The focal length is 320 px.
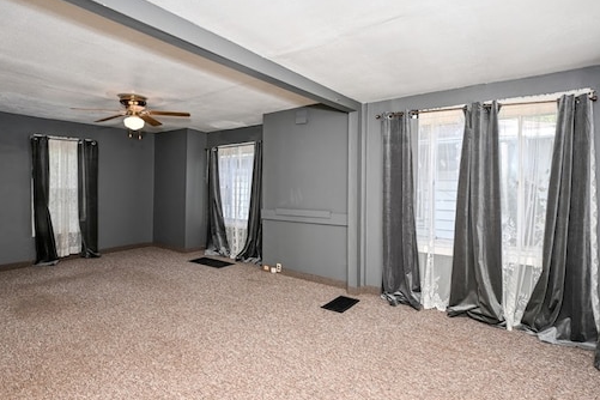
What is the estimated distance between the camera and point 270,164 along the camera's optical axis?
491 centimetres

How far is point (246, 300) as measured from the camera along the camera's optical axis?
3779mm

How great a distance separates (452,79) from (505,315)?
2312 mm

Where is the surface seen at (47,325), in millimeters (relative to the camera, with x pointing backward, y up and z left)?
(-3024, -1155, 2350)

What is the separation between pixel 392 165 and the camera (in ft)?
12.3

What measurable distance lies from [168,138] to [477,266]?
19.0ft

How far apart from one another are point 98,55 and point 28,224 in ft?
12.9

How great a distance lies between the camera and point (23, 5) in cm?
188

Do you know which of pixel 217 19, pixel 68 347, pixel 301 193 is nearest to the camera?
pixel 217 19

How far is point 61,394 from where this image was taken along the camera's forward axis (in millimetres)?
2077

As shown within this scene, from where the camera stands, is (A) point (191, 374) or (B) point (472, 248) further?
(B) point (472, 248)

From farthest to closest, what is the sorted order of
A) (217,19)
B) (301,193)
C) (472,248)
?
(301,193) → (472,248) → (217,19)

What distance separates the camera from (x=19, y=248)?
501 centimetres

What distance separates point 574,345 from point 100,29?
176 inches

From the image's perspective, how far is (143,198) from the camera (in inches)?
262

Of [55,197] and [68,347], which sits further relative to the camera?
[55,197]

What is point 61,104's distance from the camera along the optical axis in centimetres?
426

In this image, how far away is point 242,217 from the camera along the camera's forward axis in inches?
228

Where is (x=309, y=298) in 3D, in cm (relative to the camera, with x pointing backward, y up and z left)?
(-384, -115, -11)

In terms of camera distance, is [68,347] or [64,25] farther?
[68,347]

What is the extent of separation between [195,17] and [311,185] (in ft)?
9.21

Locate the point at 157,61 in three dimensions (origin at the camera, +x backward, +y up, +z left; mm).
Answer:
(-2755, 1218, 1251)

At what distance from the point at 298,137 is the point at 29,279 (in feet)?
13.7
